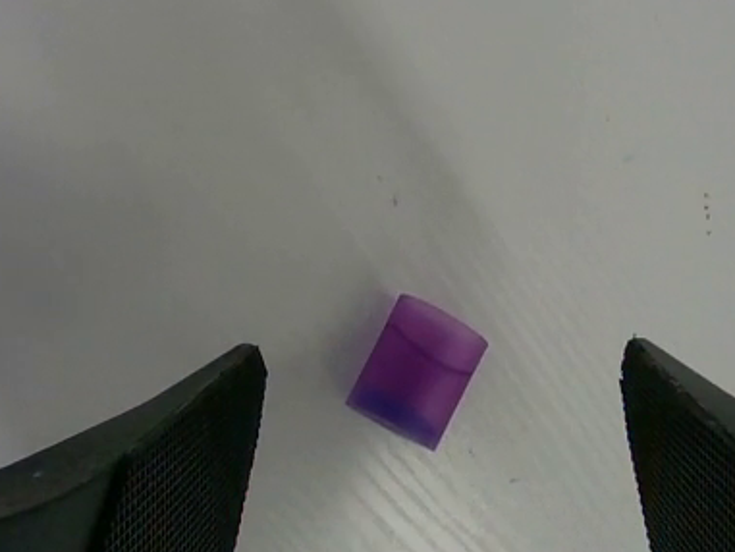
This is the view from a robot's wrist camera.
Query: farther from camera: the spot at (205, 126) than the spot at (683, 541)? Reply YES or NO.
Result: YES.
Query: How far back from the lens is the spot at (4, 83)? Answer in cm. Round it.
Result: Approximately 17cm.
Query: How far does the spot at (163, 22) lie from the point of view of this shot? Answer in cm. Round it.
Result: Approximately 18cm.
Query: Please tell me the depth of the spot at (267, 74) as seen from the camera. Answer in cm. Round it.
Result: Approximately 19cm.
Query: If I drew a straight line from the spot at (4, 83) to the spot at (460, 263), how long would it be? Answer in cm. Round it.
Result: Approximately 11cm.
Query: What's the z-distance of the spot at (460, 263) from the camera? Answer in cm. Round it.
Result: Approximately 20cm.
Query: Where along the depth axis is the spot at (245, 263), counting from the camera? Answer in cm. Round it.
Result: Approximately 18cm.
